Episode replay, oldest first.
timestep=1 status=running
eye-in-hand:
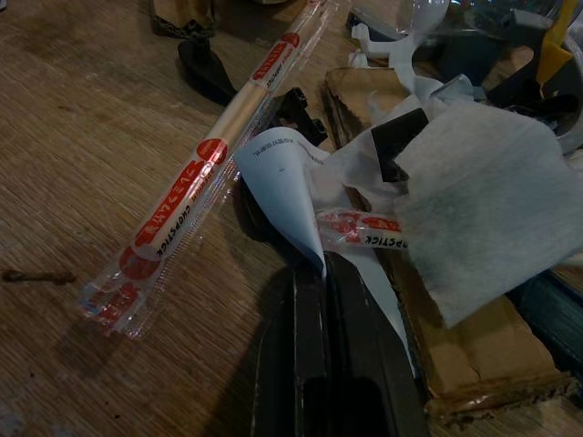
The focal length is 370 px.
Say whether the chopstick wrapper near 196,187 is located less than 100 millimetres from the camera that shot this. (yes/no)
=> No
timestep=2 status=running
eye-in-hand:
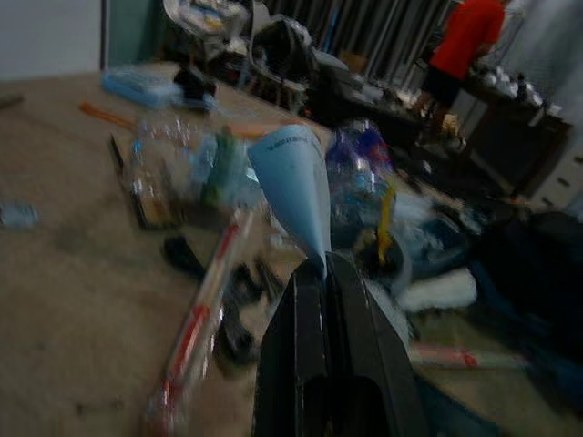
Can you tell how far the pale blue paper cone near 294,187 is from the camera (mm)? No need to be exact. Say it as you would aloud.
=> One hundred ten millimetres
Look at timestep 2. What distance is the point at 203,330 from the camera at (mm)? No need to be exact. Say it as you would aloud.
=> Two hundred six millimetres
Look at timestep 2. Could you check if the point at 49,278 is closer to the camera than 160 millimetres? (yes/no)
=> No
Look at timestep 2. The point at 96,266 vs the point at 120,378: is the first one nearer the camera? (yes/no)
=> No
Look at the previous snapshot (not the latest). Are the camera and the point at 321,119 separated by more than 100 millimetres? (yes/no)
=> Yes
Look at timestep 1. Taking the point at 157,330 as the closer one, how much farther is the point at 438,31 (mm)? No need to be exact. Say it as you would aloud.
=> Eighty-five millimetres
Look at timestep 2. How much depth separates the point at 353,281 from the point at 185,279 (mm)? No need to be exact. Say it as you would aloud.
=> One hundred fifty-nine millimetres
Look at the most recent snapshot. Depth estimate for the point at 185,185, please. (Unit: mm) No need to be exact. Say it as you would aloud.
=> Two hundred sixty-three millimetres
